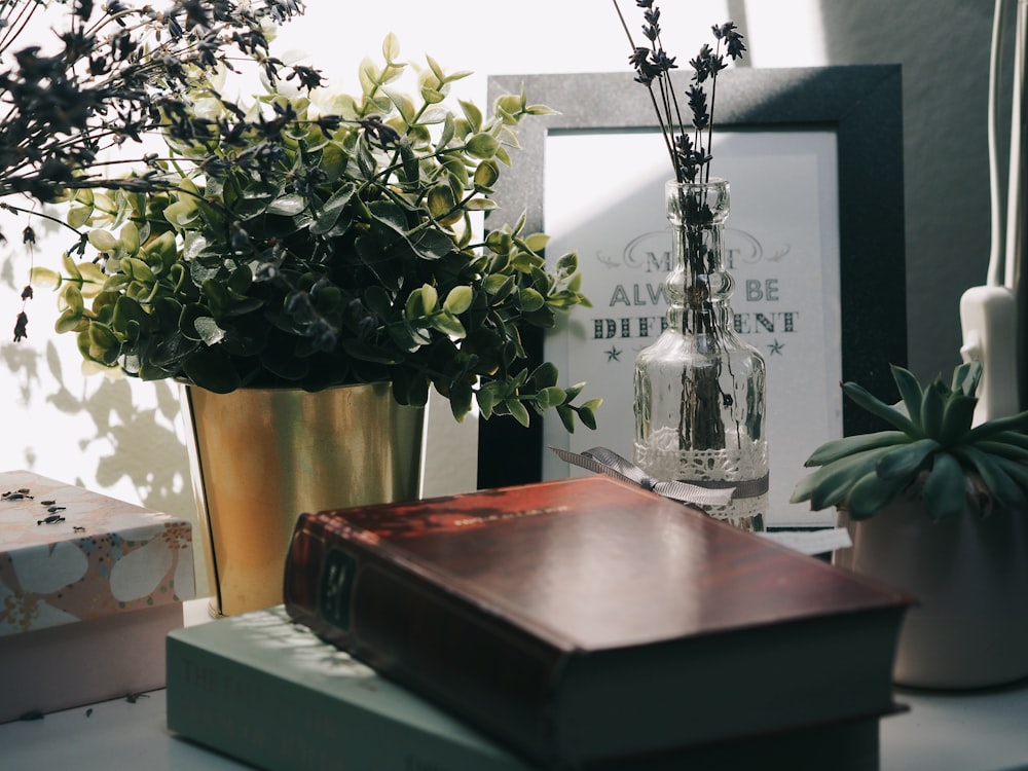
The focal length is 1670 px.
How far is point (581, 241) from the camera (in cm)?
82.1
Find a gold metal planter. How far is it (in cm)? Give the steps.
Position in the image: (289, 472)
Edges: (205, 531), (392, 400)
Span in pixels = √((392 - 205)² + (531 - 400)²) = 228 px
Physical span ≈ 9.9 cm
Distance from the camera = focal length · physical span / span in pixels = 1670 · 9.9 / 228 = 72.5 cm
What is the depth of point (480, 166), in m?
0.735
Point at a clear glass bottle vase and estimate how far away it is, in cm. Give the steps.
Position in the image: (702, 368)
Edges: (690, 183), (714, 516)
Span in pixels = √((714 - 690)² + (516 - 183)²) = 334 px
Physical span ≈ 14.9 cm
Distance from the camera = focal length · physical span / span in pixels = 1670 · 14.9 / 334 = 74.5 cm
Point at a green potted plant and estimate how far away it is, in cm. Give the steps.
Position in the image: (319, 294)
Edges: (101, 368), (545, 109)
Span in pixels = √((545 - 101)² + (368 - 109)²) = 514 px
Physical span ≈ 21.9 cm
Distance from the camera = focal length · physical span / span in pixels = 1670 · 21.9 / 514 = 71.2 cm
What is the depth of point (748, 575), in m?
0.578
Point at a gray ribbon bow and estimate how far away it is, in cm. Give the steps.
Position in the image: (640, 479)
Edges: (550, 448), (727, 502)
Span in pixels = √((727 - 550)² + (502 - 448)²) = 185 px
Physical span ≈ 8.0 cm
Distance from the camera = focal length · physical span / span in pixels = 1670 · 8.0 / 185 = 72.2 cm
